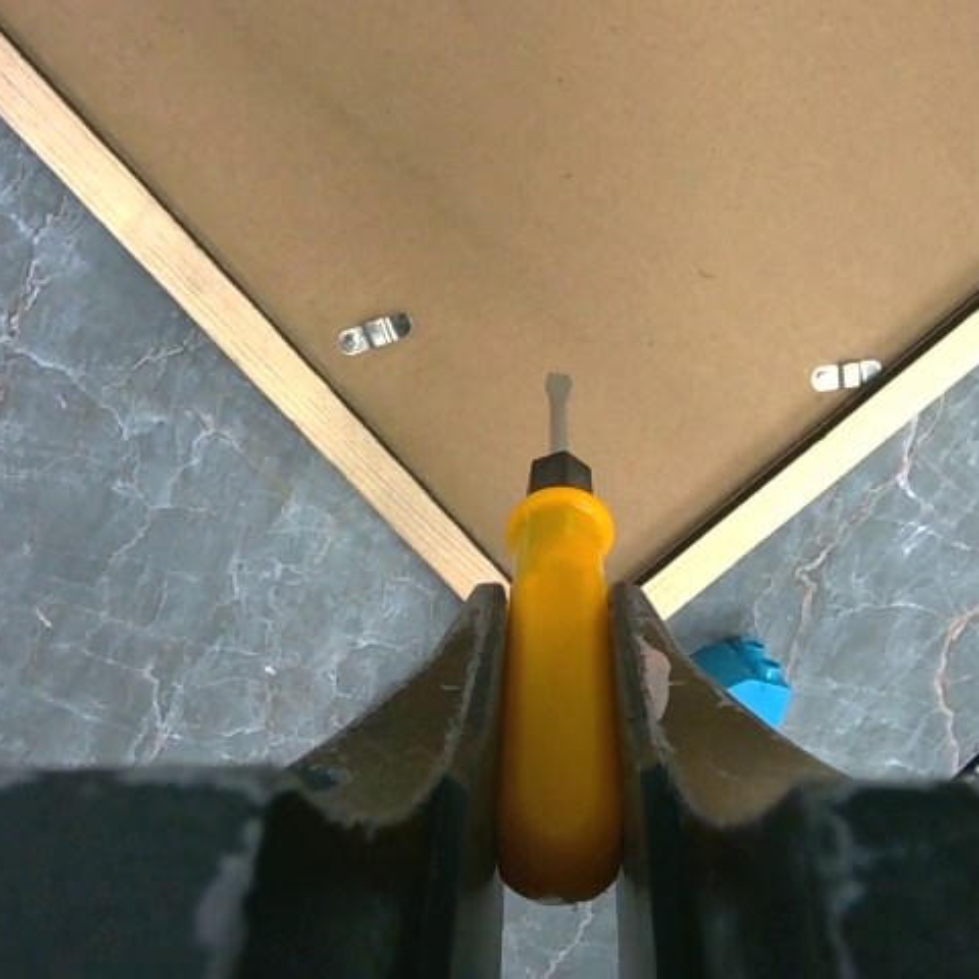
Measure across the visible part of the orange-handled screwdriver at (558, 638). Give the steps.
Actual span ≈ 1.4 cm
Edges: (508, 638), (608, 638)
Span in pixels = 608 - 508 = 100 px
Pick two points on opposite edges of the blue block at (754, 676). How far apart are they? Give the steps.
Actual span ≈ 3.3 cm
Edges: (716, 643), (788, 705)
Span in pixels = √((788 - 716)² + (705 - 643)²) = 95 px
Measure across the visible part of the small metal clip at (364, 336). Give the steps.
Actual span ≈ 2.3 cm
Edges: (338, 345), (410, 321)
Span in pixels = √((410 - 338)² + (345 - 321)²) = 76 px
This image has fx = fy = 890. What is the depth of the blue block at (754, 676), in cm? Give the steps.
Depth = focal length × actual span / span in pixels = 890 × 3.3 / 95 = 30.9 cm
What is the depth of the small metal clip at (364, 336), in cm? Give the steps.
Depth = focal length × actual span / span in pixels = 890 × 2.3 / 76 = 26.9 cm
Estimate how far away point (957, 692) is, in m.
0.34
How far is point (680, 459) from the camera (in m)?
0.29
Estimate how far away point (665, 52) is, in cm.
25.6
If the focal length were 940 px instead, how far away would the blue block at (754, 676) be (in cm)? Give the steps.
Depth = focal length × actual span / span in pixels = 940 × 3.3 / 95 = 32.7 cm
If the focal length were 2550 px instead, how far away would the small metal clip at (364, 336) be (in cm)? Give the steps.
Depth = focal length × actual span / span in pixels = 2550 × 2.3 / 76 = 77.2 cm
